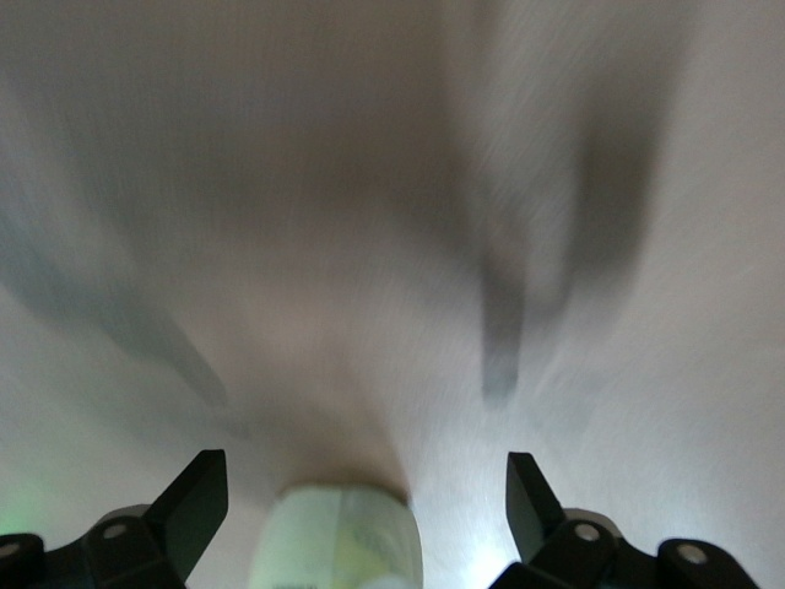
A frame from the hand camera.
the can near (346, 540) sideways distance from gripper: Left 0.4 in
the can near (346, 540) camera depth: 7.4 in
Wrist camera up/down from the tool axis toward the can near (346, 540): Down
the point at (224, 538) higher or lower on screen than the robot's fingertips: Lower
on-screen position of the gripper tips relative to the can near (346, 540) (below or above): Above
